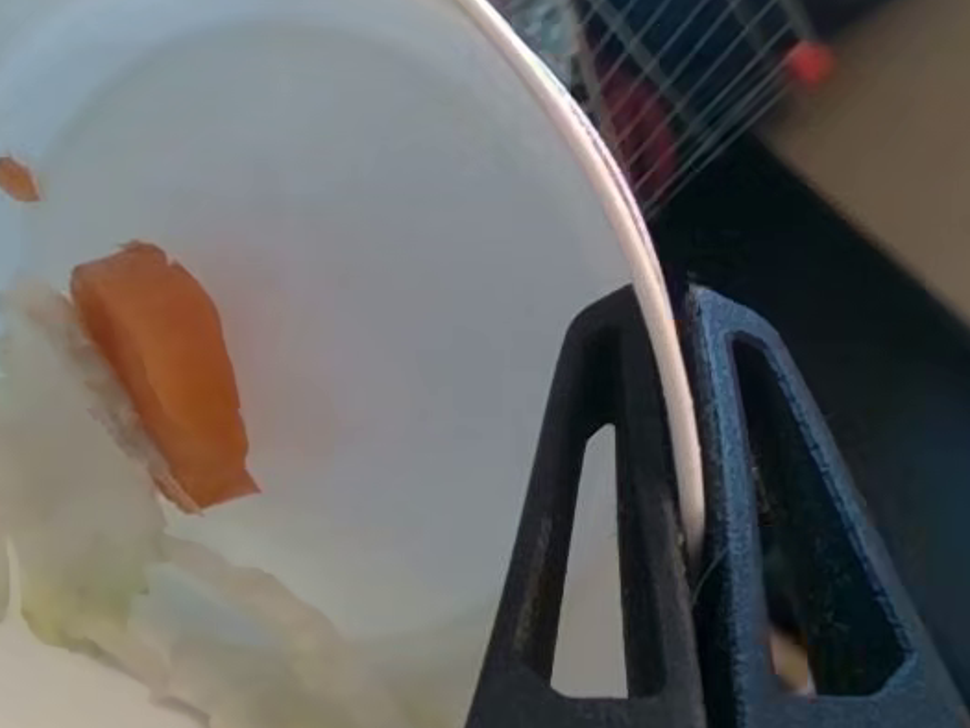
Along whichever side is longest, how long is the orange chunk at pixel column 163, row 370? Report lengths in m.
about 0.037 meters

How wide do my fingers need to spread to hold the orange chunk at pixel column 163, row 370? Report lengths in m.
about 0.014 meters

